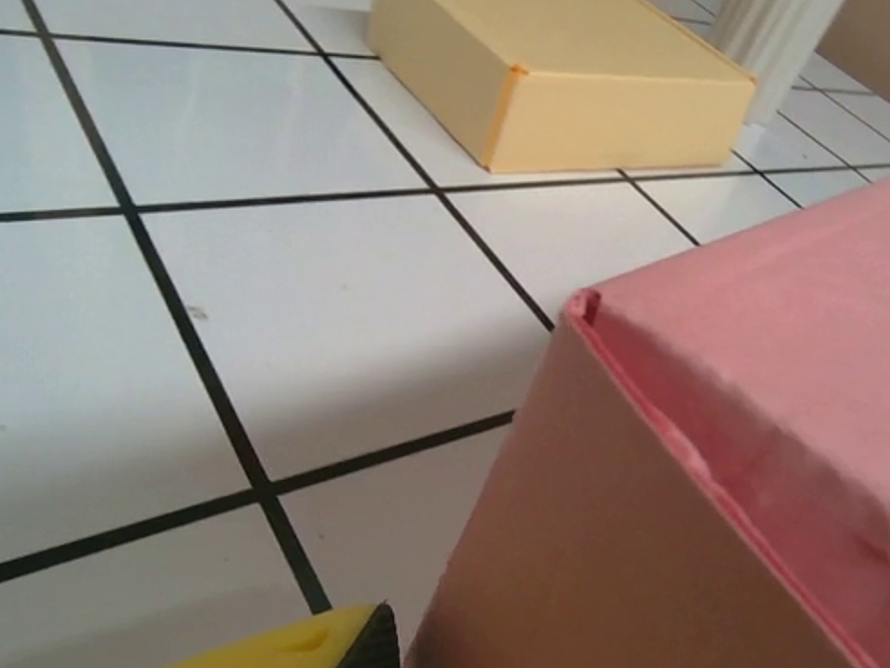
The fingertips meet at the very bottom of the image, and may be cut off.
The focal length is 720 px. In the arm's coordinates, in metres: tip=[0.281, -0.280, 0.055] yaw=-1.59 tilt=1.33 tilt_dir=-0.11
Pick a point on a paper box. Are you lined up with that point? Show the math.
Paper box: pixel (796, 475)
Going straight down, the gripper lands at: (548, 639)
Offset right in the picture ≈ 0.002 m
Offset up in the picture ≈ -0.011 m (measured parallel to the ground, though from here the point appears above the landing spot)
Picture right, in the arm's axes = (cos(yaw), sin(yaw)) = (cos(-1.59), sin(-1.59)) = (-0.019, -1.000)
Picture up, in the arm's axes = (-sin(yaw), cos(yaw)) = (1.000, -0.019)
Move = offset right × picture right + offset up × picture up = 0.002 × (-0.019, -1.000) + (-0.011) × (1.000, -0.019) = (-0.011, -0.002) m
Goal = tip + move = (0.281, -0.280) + (-0.011, -0.002) = (0.270, -0.282) m
Distance to move = √((-0.011)² + (-0.002)²) = 0.011 m
Lined up (within 0.02 m)? 0.011 < 0.02, so yes
